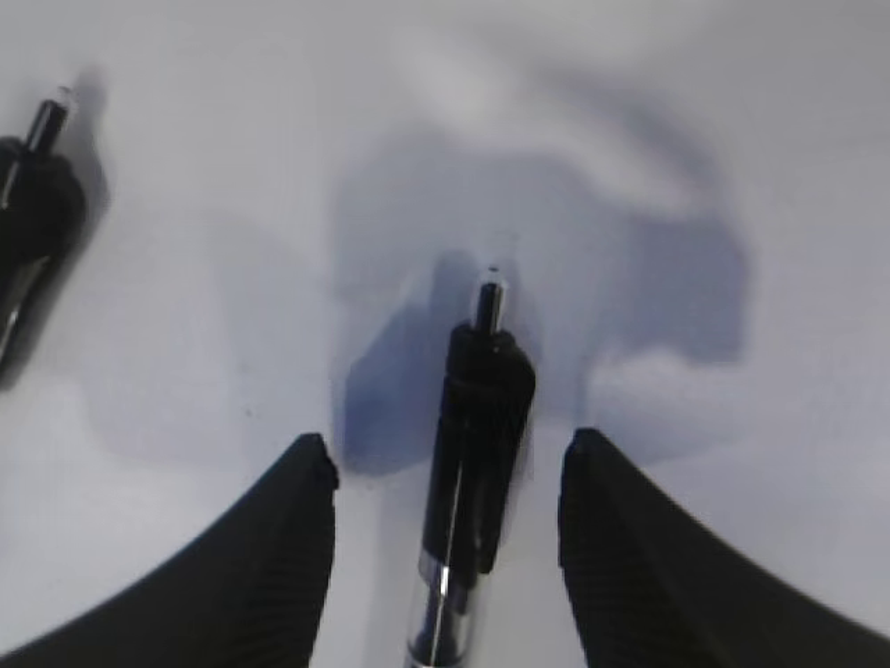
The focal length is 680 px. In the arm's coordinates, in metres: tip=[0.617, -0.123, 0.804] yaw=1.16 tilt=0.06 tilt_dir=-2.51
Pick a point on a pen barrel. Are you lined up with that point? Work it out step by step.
Pen barrel: at (473, 461)
Spot straight below the gripper: (441, 451)
Offset right in the picture ≈ 0.006 m
Offset up in the picture ≈ -0.001 m
Picture right, in the arm's axes = (cos(yaw), sin(yaw)) = (cos(1.16), sin(1.16)) = (0.399, 0.917)
Picture up, in the arm's axes = (-sin(yaw), cos(yaw)) = (-0.917, 0.399)
Move = offset right * picture right + offset up * picture up = 0.006 * (0.399, 0.917) + (-0.001) * (-0.917, 0.399) = (0.003, 0.005) m
Target = tip + move = (0.617, -0.123) + (0.003, 0.005) = (0.620, -0.118) m
Distance to move = sqrt(0.003^2 + 0.005^2) = 0.006 m
Lined up (within 0.02 m)? 0.006 < 0.02, so yes
